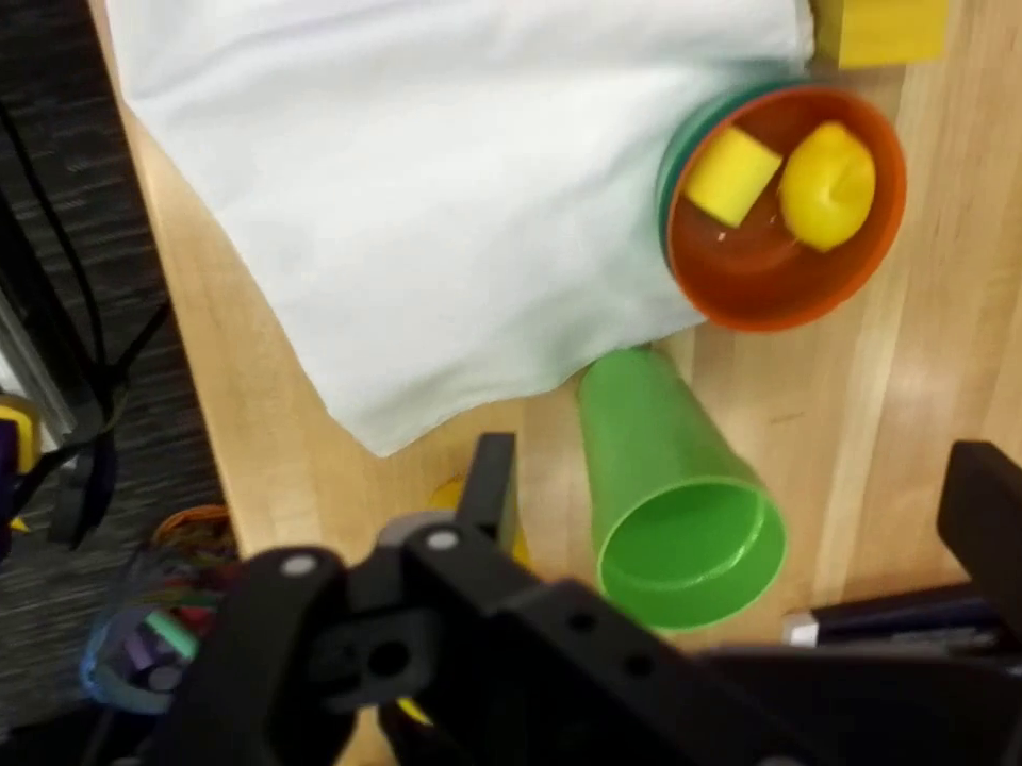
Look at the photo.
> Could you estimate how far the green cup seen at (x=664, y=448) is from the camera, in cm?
Approx. 37.3 cm.
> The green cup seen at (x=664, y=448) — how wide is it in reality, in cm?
Approx. 8.1 cm.
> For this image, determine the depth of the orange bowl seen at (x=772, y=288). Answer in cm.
Approx. 43.3 cm.
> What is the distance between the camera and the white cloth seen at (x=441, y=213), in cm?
Approx. 40.6 cm.
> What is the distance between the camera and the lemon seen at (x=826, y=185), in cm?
Approx. 37.9 cm.
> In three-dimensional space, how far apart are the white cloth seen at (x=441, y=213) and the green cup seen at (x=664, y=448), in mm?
Approx. 168 mm.
